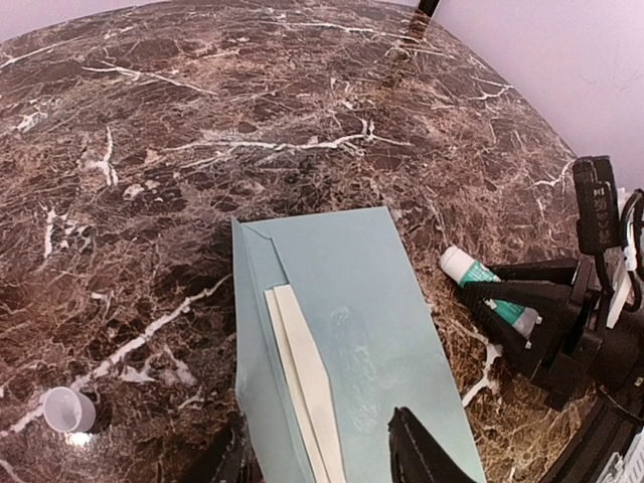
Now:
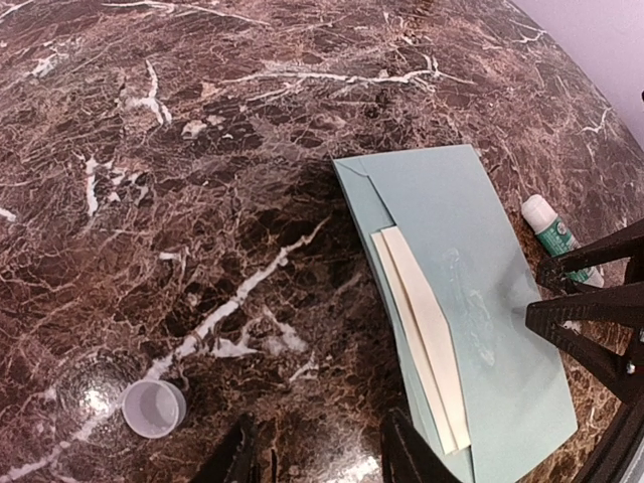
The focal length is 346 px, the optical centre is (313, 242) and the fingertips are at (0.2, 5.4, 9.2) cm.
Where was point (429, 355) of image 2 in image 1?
[308, 405]
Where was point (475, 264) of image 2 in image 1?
[365, 321]
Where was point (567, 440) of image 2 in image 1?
out of view
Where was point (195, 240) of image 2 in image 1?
[119, 286]
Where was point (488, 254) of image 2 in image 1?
[382, 312]
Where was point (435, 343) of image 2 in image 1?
[314, 394]
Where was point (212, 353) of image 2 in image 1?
[120, 377]
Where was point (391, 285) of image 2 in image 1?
[277, 337]
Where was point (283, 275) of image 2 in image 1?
[184, 320]
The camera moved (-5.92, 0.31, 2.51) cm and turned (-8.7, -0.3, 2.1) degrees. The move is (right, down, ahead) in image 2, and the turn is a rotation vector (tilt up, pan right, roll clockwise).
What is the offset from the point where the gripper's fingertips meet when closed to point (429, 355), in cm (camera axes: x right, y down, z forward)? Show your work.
In image 1: (308, 405)
Lens distortion: too large to triangulate
Depth by eye ≈ 16.3 cm
Right of the camera ≈ 5.9 cm
Down from the camera ≈ 5.7 cm
Offset = (right, down, depth) − fingertips = (5.9, 5.7, 16.3) − (0.2, 5.4, 9.2) = (5.7, 0.3, 7.1) cm
Is that point where the fingertips would close? no
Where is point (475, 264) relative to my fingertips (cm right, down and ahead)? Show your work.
In image 1: (365, 321)
Lens distortion: too large to triangulate
Depth by eye ≈ 18.7 cm
Right of the camera ≈ 9.5 cm
Down from the camera ≈ 1.3 cm
Offset = (right, down, depth) − fingertips = (9.5, 1.3, 18.7) − (0.2, 5.4, 9.2) = (9.3, -4.1, 9.5) cm
Is that point where the fingertips would close? no
